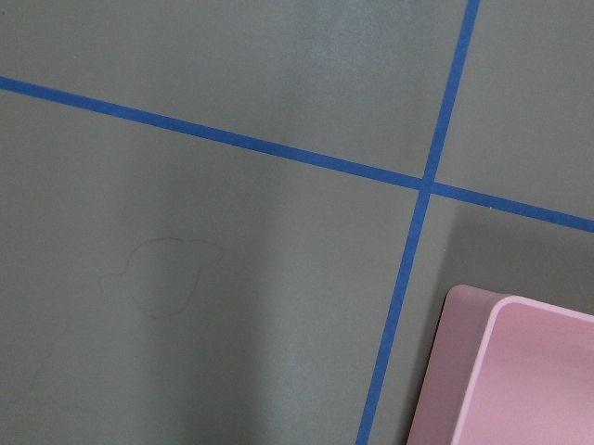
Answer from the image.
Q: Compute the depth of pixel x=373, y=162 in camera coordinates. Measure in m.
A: 0.360 m
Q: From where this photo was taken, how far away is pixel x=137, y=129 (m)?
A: 0.358 m
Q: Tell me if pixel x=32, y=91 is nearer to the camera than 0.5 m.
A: yes
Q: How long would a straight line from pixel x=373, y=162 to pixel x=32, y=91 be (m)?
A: 0.291 m
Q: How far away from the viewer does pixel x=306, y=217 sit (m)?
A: 0.361 m
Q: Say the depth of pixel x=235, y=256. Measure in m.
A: 0.362 m
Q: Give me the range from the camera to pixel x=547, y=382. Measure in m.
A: 0.363 m
